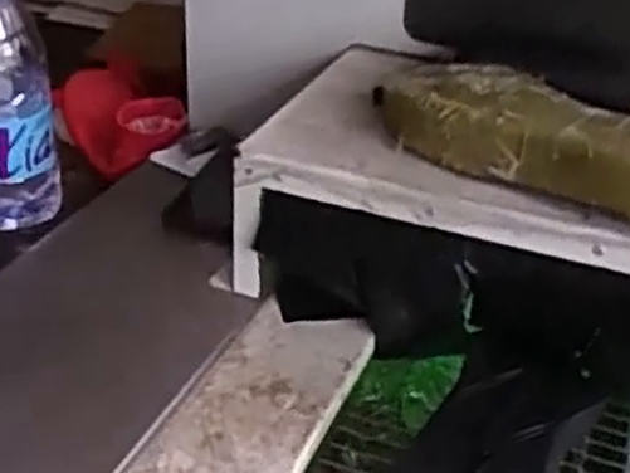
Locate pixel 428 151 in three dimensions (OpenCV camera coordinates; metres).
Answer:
(0.083, -0.062, 0.677)

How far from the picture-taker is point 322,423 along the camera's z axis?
65.6cm

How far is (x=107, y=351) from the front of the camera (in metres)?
0.674

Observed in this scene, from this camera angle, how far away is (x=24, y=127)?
86.6 cm

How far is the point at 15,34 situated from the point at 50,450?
16.28 inches

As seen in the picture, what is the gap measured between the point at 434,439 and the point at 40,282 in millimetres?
328

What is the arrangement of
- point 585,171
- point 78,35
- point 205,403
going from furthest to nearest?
1. point 78,35
2. point 205,403
3. point 585,171

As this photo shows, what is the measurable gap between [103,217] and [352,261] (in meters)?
0.264

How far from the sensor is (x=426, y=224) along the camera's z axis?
25.50 inches

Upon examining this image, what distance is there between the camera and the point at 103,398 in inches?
24.88

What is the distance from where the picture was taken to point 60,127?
1027 millimetres

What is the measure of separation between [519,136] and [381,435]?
0.843ft

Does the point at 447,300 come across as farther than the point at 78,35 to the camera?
No

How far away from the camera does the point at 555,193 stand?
621mm

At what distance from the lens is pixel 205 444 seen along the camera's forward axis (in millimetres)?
631

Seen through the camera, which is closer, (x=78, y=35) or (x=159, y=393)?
(x=159, y=393)

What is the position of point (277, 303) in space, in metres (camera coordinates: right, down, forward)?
(-0.031, 0.055, 0.753)

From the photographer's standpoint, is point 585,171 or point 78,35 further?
point 78,35

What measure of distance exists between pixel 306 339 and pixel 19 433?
23.5 centimetres

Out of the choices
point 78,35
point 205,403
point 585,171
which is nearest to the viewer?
point 585,171

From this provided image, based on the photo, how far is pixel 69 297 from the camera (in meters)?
0.715

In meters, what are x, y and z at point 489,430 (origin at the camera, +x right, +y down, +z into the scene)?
(0.122, 0.136, 0.643)
